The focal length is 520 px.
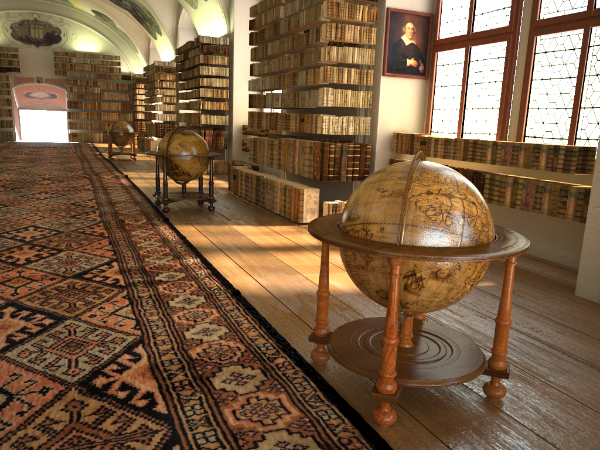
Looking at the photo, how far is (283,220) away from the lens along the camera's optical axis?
8523mm

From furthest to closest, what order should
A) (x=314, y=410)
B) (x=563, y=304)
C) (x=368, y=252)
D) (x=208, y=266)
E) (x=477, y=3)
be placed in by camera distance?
(x=477, y=3), (x=208, y=266), (x=563, y=304), (x=314, y=410), (x=368, y=252)

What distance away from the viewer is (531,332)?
164 inches

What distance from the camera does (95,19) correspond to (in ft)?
94.8

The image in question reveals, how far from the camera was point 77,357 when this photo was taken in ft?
11.2

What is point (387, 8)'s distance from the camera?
7.87m

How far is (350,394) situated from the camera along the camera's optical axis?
3113 millimetres

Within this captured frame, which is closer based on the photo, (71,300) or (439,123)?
(71,300)

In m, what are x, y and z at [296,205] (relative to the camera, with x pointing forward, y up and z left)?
(8.13, 0.46, 0.06)

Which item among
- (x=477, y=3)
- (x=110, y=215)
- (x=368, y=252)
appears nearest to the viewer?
(x=368, y=252)

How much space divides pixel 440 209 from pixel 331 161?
5392 millimetres

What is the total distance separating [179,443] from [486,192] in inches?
205

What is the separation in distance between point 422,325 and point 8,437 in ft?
8.30

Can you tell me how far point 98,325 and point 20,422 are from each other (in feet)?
4.25

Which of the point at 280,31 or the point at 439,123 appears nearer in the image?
the point at 439,123

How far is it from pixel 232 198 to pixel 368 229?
26.2ft

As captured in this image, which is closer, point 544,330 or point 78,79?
point 544,330

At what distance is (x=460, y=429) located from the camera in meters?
2.79

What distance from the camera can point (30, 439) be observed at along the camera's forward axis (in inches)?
99.9

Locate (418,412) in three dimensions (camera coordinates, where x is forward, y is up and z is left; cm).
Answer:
(294, -100, -67)

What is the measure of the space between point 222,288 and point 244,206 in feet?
16.2

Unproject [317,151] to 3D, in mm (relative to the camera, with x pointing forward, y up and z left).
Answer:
(8055, 1301, -277)

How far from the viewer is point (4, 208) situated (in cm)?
852
